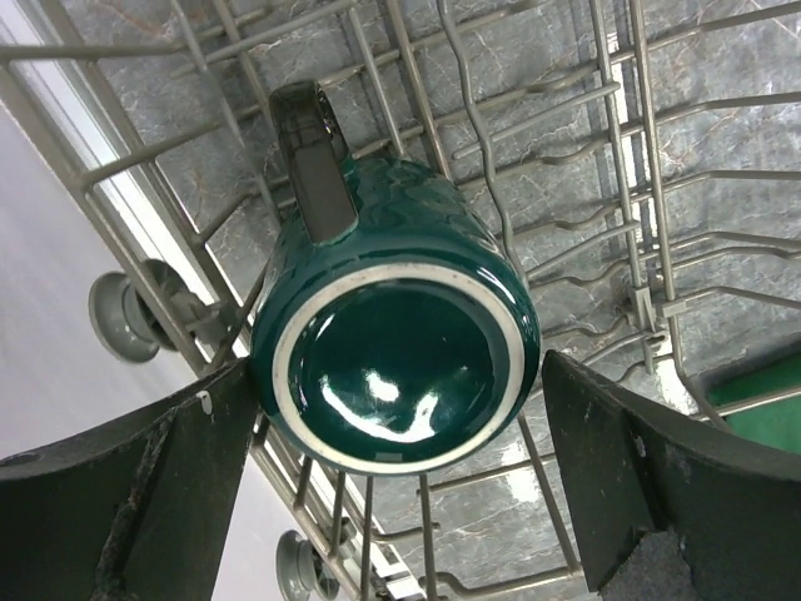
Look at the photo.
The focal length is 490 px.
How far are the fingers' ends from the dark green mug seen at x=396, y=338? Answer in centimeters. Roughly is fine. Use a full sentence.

The dark green mug seen at x=396, y=338 is located 2 cm from the end effector's fingertips.

